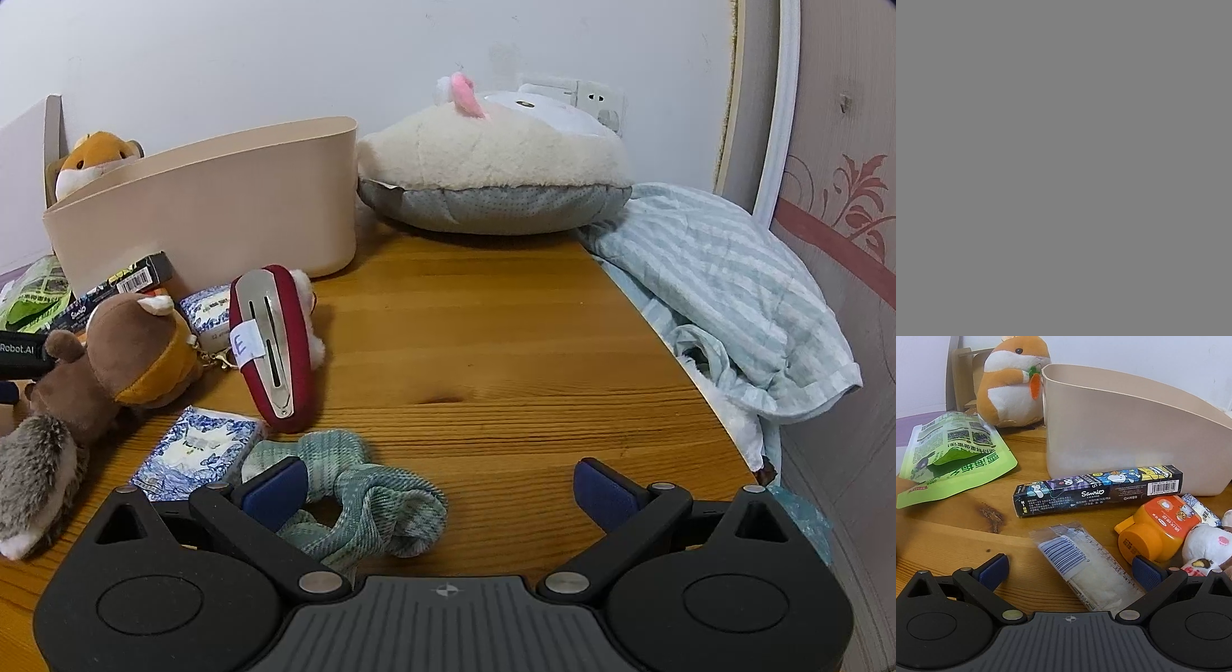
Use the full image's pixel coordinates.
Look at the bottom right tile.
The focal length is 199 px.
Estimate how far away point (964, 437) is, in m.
0.23
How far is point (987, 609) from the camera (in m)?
0.06
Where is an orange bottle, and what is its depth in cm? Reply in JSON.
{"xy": [1156, 533], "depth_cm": 14.8}
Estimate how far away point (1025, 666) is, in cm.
3.8
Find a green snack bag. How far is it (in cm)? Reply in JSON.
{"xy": [949, 464], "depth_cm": 22.5}
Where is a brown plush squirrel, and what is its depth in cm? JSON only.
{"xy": [1220, 548], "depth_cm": 10.5}
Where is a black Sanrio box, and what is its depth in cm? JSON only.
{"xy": [1098, 493], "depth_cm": 17.2}
